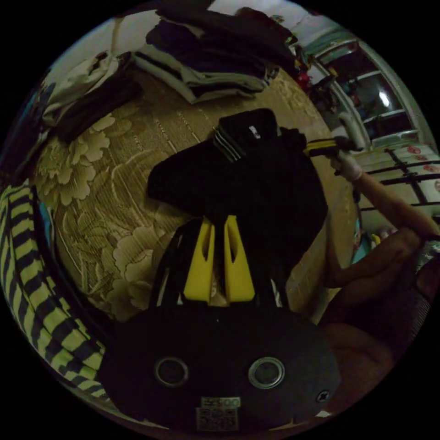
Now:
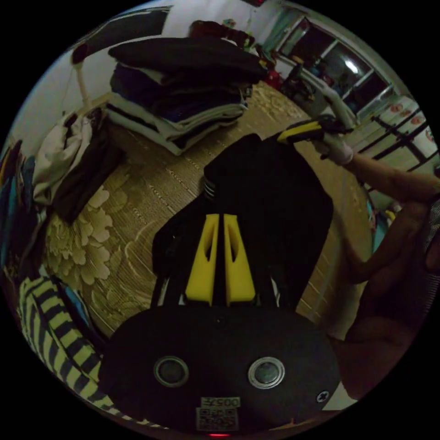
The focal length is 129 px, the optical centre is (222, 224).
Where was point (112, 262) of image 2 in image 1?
[95, 182]
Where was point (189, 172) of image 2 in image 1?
[198, 120]
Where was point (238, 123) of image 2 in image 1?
[255, 98]
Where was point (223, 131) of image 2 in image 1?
[239, 99]
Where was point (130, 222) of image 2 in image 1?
[127, 146]
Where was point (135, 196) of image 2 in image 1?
[139, 125]
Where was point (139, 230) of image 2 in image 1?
[133, 155]
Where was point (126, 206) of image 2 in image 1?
[127, 132]
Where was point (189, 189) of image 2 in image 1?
[194, 133]
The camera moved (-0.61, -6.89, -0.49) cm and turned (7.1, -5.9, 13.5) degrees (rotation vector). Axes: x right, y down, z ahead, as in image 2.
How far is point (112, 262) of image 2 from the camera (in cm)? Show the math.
Same point in image 1: (95, 182)
Lens distortion: too large to triangulate
Depth by eye ≈ 17.3 cm
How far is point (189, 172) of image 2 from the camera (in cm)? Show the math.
Same point in image 1: (198, 120)
Lens distortion: too large to triangulate
Depth by eye ≈ 25.5 cm
